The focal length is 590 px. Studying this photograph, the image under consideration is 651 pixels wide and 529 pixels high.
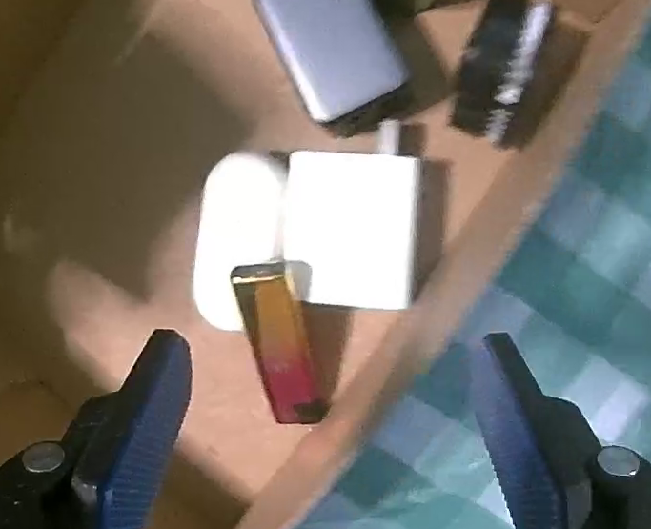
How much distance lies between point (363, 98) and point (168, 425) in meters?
0.14

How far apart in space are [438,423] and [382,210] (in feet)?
0.33

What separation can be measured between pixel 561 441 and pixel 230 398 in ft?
0.66

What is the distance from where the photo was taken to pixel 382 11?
238 millimetres

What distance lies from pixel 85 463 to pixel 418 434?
7.75 inches

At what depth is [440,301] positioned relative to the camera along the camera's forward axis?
17.2 cm

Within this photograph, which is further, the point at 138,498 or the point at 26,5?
the point at 26,5

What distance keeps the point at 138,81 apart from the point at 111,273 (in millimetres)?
93

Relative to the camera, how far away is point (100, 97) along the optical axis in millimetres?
264

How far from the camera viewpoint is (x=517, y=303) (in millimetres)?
241

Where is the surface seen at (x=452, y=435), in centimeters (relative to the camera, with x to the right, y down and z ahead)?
(5.6, 7.7, 25.1)

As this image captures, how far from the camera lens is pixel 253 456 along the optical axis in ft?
0.87

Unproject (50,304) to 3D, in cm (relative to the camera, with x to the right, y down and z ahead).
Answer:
(-14.0, 2.3, 27.7)

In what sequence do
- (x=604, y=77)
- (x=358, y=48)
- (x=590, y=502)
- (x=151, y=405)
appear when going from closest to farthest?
(x=590, y=502) < (x=151, y=405) < (x=604, y=77) < (x=358, y=48)

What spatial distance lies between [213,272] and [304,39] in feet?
0.32

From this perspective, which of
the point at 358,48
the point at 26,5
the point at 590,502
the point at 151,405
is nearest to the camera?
the point at 590,502

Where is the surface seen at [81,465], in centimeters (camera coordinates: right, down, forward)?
(-3.5, 3.0, 7.7)

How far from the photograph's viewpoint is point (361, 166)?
220 millimetres

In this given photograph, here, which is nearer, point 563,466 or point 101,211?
point 563,466

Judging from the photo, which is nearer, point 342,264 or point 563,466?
point 563,466

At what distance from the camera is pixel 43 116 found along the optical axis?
0.27m

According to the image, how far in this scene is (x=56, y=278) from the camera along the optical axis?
27.6 cm

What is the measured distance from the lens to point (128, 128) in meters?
0.26
